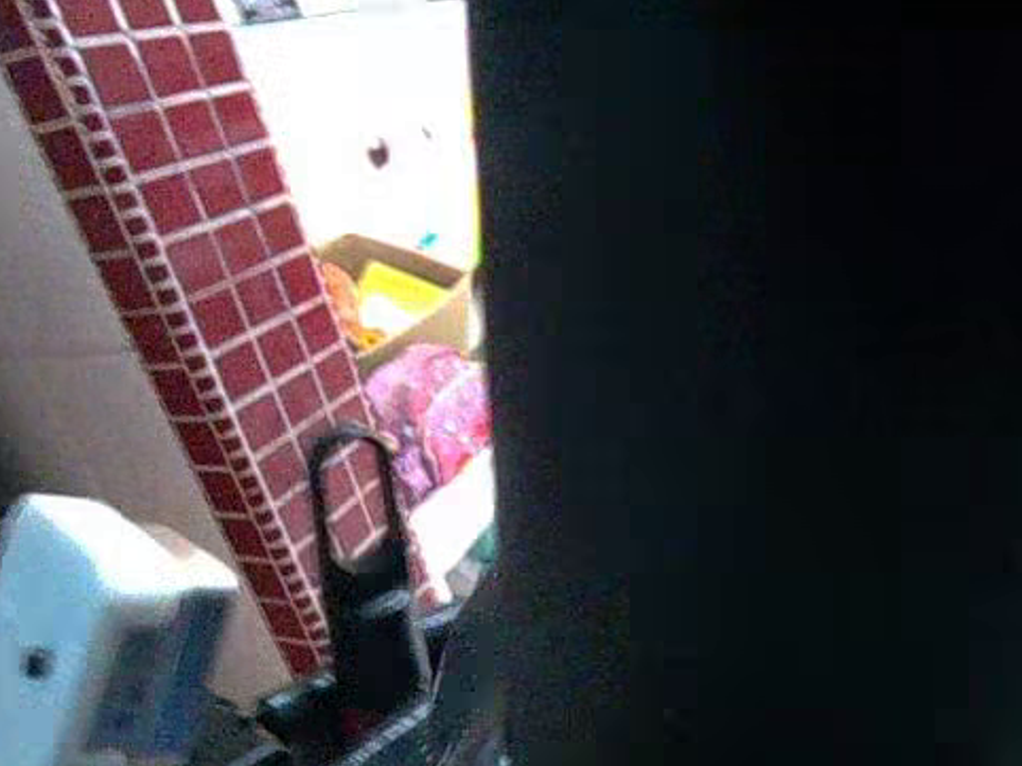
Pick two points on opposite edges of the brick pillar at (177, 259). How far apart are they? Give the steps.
Physical span ~ 16.7 cm
Edges: (109, 292), (291, 205)
Apparent span = sqrt((291 - 109)**2 + (292 - 205)**2) = 202 px
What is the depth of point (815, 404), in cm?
5.6
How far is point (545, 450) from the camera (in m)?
0.060
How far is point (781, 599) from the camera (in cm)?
6.2
